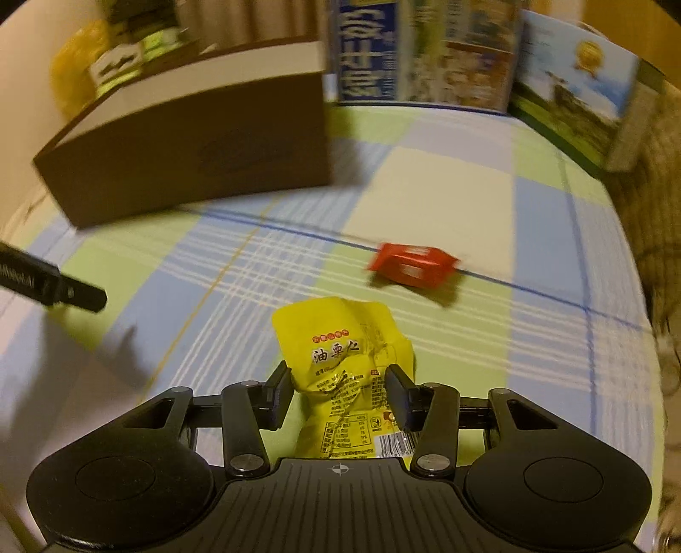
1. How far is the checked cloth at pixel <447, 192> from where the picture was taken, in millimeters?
approximately 290 millimeters
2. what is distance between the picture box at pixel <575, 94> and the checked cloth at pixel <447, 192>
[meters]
approximately 0.280 meters
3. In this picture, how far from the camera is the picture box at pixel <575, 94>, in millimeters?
approximately 281 millimeters
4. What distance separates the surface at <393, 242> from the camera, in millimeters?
approximately 252 millimeters
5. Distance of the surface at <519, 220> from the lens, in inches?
approximately 10.5 inches
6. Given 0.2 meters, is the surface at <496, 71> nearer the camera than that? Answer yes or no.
no
